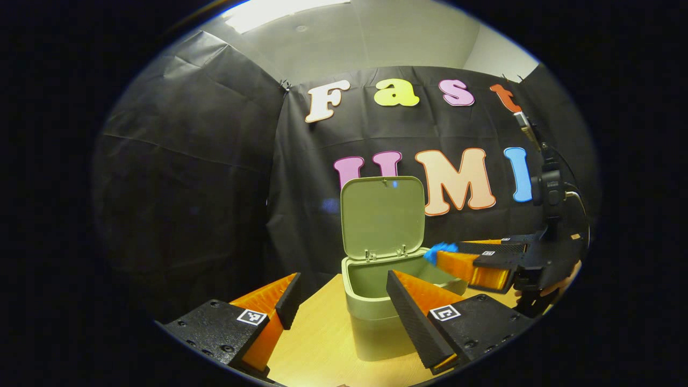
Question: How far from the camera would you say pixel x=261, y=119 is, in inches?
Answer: 28.0 in

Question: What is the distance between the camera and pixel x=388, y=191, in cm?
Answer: 34.9 cm

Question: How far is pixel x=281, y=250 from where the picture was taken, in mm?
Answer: 799 mm

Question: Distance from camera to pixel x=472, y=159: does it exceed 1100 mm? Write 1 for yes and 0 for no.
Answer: 0

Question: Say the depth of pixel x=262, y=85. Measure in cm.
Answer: 66.1 cm

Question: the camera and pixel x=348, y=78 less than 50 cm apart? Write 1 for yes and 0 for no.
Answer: 0

